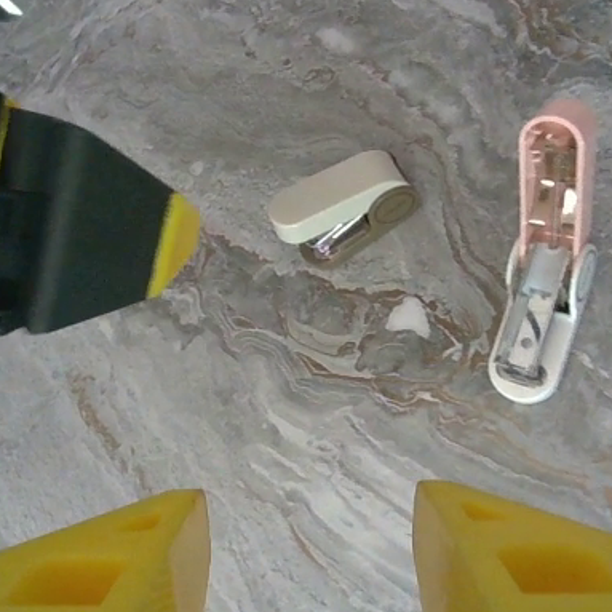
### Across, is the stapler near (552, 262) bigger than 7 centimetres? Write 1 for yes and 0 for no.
0

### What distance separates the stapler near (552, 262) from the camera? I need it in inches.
9.4 inches

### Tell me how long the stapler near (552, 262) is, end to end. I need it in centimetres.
11.4 centimetres

